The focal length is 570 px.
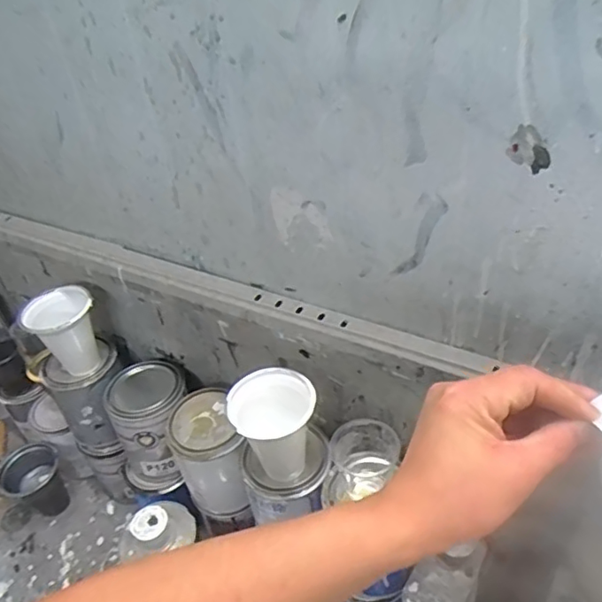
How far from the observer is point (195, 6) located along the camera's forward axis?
17.47 inches

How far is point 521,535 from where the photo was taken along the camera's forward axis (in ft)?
2.450

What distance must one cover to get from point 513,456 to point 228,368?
493mm

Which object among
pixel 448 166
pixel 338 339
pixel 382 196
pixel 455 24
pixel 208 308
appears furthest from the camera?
pixel 208 308

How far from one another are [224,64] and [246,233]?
16.6 cm

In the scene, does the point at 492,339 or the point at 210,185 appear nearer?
the point at 492,339

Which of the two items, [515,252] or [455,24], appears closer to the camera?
[455,24]

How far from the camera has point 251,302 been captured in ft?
1.921

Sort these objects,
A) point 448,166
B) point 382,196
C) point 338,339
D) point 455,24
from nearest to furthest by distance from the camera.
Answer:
1. point 455,24
2. point 448,166
3. point 382,196
4. point 338,339

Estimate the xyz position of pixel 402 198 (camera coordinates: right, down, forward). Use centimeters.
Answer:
(7.9, -8.0, 44.2)

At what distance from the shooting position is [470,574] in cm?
62.5

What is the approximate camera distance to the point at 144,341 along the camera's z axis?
2.733 feet

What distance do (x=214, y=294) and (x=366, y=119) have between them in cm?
26.1

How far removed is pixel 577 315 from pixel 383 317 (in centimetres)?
17.0

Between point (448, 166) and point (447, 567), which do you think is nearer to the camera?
point (448, 166)

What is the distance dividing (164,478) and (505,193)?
0.625 meters

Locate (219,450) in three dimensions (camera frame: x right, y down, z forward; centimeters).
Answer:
(-9.9, 18.1, 68.9)

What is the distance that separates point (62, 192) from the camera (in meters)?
0.714

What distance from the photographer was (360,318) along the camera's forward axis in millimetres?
557

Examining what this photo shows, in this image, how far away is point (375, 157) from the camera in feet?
1.413

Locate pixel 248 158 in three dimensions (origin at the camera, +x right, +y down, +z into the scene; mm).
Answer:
(-47, -126, 501)

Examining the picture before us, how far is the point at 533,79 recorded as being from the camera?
34.2 centimetres

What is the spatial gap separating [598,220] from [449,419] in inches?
6.80
